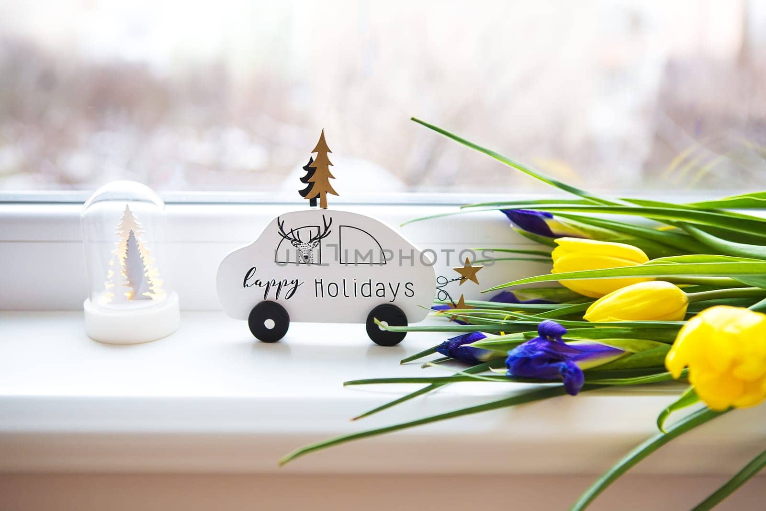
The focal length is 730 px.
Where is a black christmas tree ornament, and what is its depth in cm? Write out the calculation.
Pixel: (308, 181)
Opposite edges: (309, 156), (309, 204)
Size in pixels = 204 - 156 = 48 px
Physical size: about 3.3 cm
Distance = focal length * physical size / size in pixels = 730 * 3.3 / 48 = 50.2 cm
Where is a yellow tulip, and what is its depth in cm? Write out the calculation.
Pixel: (640, 303)
Opposite edges: (585, 311), (688, 299)
Size in pixels = sqrt((688 - 585)^2 + (311 - 299)^2) = 104 px
Physical size: about 6.1 cm
Distance = focal length * physical size / size in pixels = 730 * 6.1 / 104 = 42.8 cm
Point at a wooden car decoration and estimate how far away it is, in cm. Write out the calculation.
Pixel: (326, 271)
Opposite edges: (219, 266), (435, 274)
Size in pixels = sqrt((435 - 219)^2 + (274 - 266)^2) = 216 px
Physical size: about 14.9 cm
Distance = focal length * physical size / size in pixels = 730 * 14.9 / 216 = 50.4 cm
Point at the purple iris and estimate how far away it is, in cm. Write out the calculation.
Pixel: (557, 357)
Opposite edges: (507, 357), (620, 355)
Size in pixels = sqrt((620 - 507)^2 + (357 - 355)^2) = 113 px
Physical size: about 6.2 cm
Distance = focal length * physical size / size in pixels = 730 * 6.2 / 113 = 40.1 cm
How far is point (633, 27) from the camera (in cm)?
59.1
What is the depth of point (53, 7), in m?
0.570
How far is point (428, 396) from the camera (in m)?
0.425
